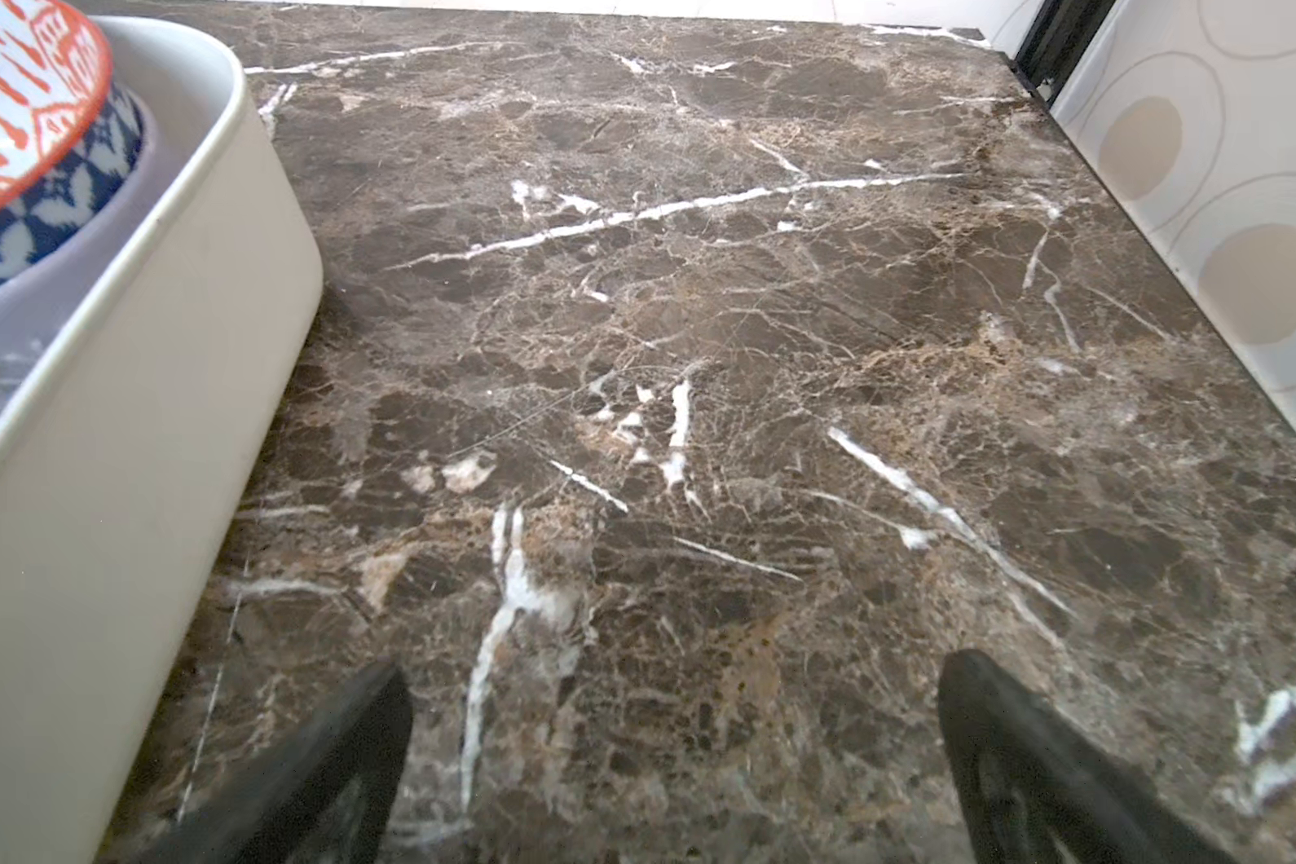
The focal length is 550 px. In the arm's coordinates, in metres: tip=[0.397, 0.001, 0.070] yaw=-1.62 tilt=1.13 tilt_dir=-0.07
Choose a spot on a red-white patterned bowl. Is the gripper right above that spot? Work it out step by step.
Red-white patterned bowl: at (38, 54)
Where the gripper would land: (661, 729)
Error right in the image: about -0.180 m
Error up in the image: about 0.143 m
Image right, in the arm's axes = (cos(yaw), sin(yaw)) = (cos(-1.62), sin(-1.62)) = (-0.049, -0.999)
Image up, in the arm's axes = (-sin(yaw), cos(yaw)) = (0.999, -0.049)
Move = error right * image right + error up * image up = -0.180 * (-0.049, -0.999) + 0.143 * (0.999, -0.049) = (0.152, 0.173) m
Target = tip + move = (0.397, 0.001) + (0.152, 0.173) = (0.549, 0.174) m
Length of the move = sqrt(0.152^2 + 0.173^2) = 0.230 m
Lined up (within 0.02 m)? 0.230 >= 0.02, so no
